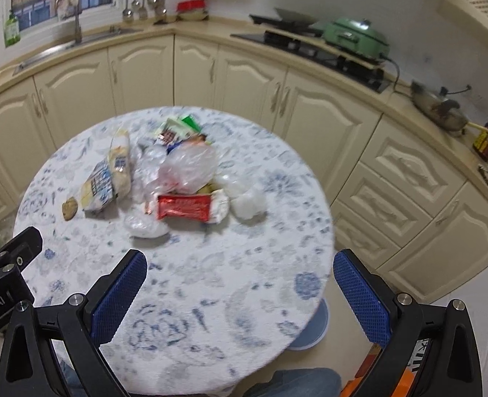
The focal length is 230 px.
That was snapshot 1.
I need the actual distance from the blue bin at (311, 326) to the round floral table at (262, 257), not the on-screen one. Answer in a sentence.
The direct distance between the blue bin at (311, 326) and the round floral table at (262, 257) works out to 62.6cm.
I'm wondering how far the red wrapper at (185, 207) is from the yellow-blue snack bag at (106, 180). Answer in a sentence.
The 3D distance between the yellow-blue snack bag at (106, 180) and the red wrapper at (185, 207) comes to 12.7cm.
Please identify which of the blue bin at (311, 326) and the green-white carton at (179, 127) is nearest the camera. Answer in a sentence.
In the depth comparison of the blue bin at (311, 326) and the green-white carton at (179, 127), the closer one is the green-white carton.
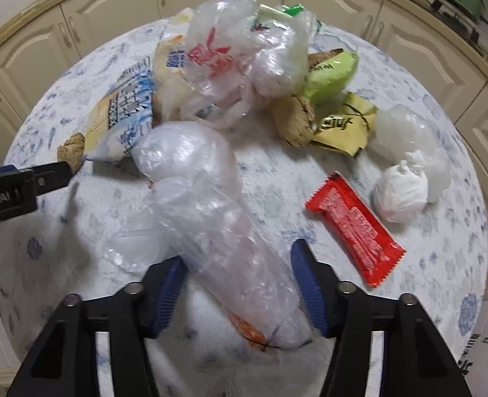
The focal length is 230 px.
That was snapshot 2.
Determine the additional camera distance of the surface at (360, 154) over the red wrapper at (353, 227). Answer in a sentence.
Taking the red wrapper at (353, 227) as the reference, the surface at (360, 154) is farther away by 3.3cm.
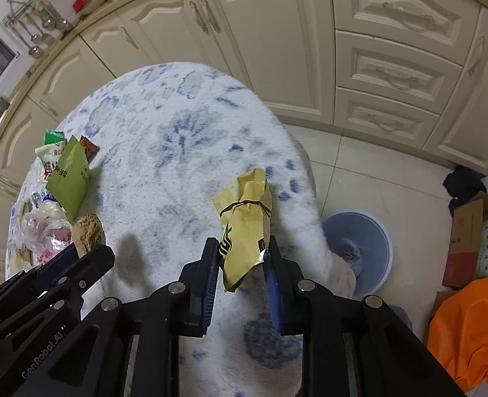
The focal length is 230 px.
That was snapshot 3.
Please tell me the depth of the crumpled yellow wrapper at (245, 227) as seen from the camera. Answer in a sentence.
The crumpled yellow wrapper at (245, 227) appears at a camera distance of 10.8cm.
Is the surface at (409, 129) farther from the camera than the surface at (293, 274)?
Yes.
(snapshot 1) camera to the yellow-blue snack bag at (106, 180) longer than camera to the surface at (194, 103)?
No.
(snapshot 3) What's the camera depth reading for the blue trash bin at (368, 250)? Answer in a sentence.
The depth at the blue trash bin at (368, 250) is 64.6cm.
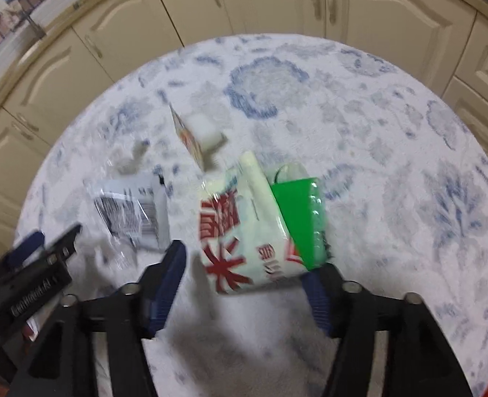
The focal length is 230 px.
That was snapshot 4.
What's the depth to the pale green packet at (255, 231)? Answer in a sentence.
From the viewpoint of this photo, the pale green packet at (255, 231) is 9.5cm away.
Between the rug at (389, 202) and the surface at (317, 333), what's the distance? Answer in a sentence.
Measured point to point, the rug at (389, 202) and the surface at (317, 333) are 9.0cm apart.
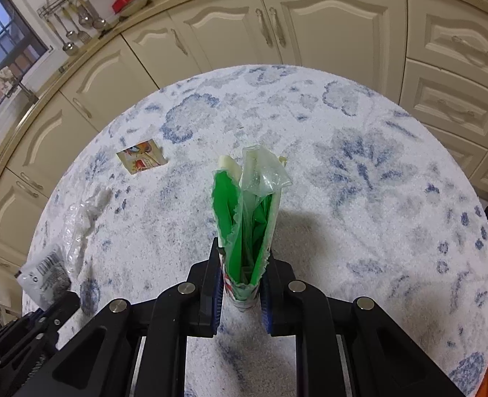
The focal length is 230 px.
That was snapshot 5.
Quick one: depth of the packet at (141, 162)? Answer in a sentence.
In camera coordinates, the packet at (141, 162) has a depth of 20.9cm.
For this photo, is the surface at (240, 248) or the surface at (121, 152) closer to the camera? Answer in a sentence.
In the comparison between the surface at (240, 248) and the surface at (121, 152), the closer to the camera is the surface at (240, 248).
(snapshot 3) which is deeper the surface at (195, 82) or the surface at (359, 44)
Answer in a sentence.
Of the surface at (195, 82) and the surface at (359, 44), the more distant from the viewpoint is the surface at (359, 44).
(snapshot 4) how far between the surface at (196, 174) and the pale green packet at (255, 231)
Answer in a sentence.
From the surface at (196, 174) to the pale green packet at (255, 231) it is 7.9cm.
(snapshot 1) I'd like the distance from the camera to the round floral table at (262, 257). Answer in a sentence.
Along the camera's viewing axis, the round floral table at (262, 257) is 29.3cm out.
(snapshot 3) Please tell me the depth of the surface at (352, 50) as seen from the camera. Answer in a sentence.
Along the camera's viewing axis, the surface at (352, 50) is 48.7cm out.
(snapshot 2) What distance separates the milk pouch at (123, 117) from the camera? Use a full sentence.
The distance between the camera and the milk pouch at (123, 117) comes out to 11.6cm.
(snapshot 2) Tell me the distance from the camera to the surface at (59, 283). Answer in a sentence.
The estimated depth of the surface at (59, 283) from the camera is 10.1cm.
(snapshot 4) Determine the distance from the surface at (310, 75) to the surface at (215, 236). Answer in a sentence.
The vector from the surface at (310, 75) to the surface at (215, 236) has a length of 15.5cm.
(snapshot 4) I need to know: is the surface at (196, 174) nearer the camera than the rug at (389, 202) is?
No.
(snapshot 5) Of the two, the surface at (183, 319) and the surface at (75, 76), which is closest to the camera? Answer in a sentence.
Looking at the surface at (183, 319) and the surface at (75, 76), the camera sits closer to the surface at (183, 319).
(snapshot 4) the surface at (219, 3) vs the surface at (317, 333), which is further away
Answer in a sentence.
Comparing the surface at (219, 3) with the surface at (317, 333), the object at greater depth is the surface at (219, 3).
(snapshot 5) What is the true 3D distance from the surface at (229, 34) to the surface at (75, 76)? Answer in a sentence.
The vector from the surface at (229, 34) to the surface at (75, 76) has a length of 75.5cm.
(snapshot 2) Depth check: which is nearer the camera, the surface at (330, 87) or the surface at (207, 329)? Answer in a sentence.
Between the surface at (330, 87) and the surface at (207, 329), the lens is nearest to the surface at (207, 329).
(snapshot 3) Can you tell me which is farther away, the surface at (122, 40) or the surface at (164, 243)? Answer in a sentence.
Of the surface at (122, 40) and the surface at (164, 243), the more distant from the viewpoint is the surface at (122, 40).
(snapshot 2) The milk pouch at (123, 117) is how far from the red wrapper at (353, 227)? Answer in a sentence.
The estimated distance from the milk pouch at (123, 117) to the red wrapper at (353, 227) is 15.1cm.
